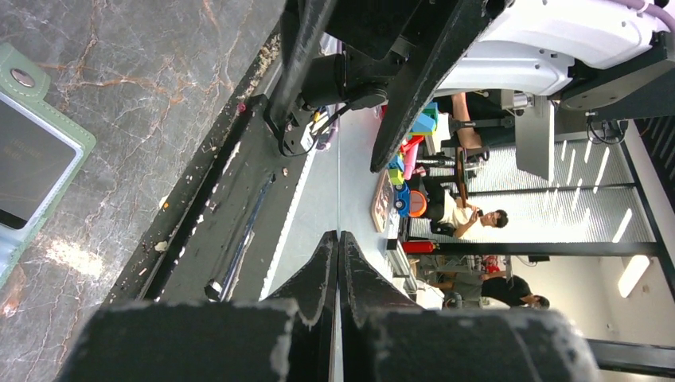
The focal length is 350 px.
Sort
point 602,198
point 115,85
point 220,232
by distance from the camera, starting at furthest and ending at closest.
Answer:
point 602,198, point 220,232, point 115,85

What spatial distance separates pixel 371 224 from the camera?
71.8 centimetres

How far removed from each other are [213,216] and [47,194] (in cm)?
13.6

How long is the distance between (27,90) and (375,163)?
18.7cm

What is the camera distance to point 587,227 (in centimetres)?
393.0

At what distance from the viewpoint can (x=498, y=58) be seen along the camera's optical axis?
1.260 ft

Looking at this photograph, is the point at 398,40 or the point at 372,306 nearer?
the point at 372,306

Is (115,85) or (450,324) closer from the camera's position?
(450,324)

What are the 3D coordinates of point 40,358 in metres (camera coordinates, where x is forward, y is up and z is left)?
(0.190, -0.092, 0.168)

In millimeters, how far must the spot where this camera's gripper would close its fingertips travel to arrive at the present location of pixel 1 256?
170

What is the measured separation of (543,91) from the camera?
0.436 m

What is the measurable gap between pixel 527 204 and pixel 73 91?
4.786 m

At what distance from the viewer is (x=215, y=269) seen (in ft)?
1.028

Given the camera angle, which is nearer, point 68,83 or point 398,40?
point 398,40

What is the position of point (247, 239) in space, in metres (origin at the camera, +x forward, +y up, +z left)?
(0.353, -0.048, 0.098)

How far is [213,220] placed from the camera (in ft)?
1.032

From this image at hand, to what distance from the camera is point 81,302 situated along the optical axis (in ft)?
0.689

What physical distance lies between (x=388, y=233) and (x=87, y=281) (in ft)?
2.180

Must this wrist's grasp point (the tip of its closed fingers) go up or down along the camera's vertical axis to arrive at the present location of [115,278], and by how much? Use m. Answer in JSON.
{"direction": "down", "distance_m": 0.039}

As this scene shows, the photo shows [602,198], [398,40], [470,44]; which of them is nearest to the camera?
[470,44]

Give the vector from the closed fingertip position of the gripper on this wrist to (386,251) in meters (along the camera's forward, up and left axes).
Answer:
(0.651, -0.119, -0.102)

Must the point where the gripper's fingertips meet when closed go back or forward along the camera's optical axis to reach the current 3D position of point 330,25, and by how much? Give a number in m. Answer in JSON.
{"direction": "forward", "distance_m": 0.034}

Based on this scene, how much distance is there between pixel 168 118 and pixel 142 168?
4.8cm

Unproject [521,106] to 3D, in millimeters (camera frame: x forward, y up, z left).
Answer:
(966, 244, -503)

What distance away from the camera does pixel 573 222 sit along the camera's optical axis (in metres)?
4.015

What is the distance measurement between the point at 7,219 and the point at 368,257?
0.571 meters

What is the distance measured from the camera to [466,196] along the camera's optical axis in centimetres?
369.5
